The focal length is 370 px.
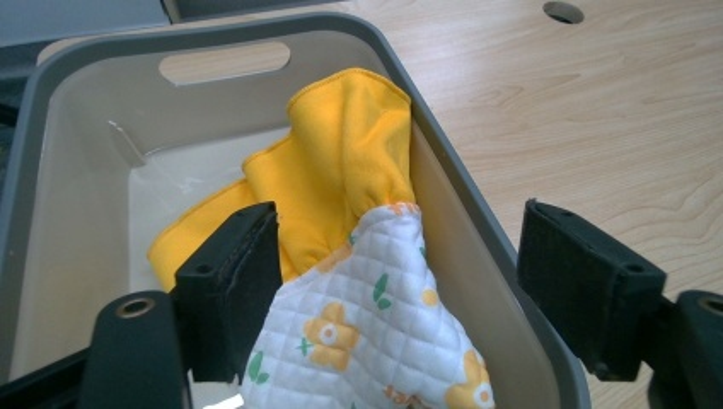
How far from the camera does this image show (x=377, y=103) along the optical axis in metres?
0.188

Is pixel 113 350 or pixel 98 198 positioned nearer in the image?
pixel 113 350

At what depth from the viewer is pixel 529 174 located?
11.62 inches

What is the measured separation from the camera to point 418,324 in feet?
0.463

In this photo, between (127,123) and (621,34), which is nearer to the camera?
(127,123)

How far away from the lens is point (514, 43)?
0.395 meters

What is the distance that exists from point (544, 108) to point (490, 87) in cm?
5.3

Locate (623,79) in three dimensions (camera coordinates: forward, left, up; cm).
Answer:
(37.3, -26.6, 12.8)

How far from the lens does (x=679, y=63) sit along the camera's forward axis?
0.395m

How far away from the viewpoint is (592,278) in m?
0.073

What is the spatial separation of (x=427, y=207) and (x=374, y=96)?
65 millimetres

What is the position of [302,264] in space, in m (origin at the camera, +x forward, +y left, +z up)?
(0.191, 0.030, -0.031)

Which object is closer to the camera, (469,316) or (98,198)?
(469,316)

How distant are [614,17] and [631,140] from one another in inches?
8.30

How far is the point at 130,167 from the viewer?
0.871 feet

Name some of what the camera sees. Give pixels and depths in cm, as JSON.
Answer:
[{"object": "yellow cloth", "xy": [341, 162], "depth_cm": 17.3}, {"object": "white quilted cloth", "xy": [367, 326], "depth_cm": 16.1}]

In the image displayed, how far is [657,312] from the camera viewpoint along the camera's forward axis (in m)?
0.068

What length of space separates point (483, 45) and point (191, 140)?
11.97 inches
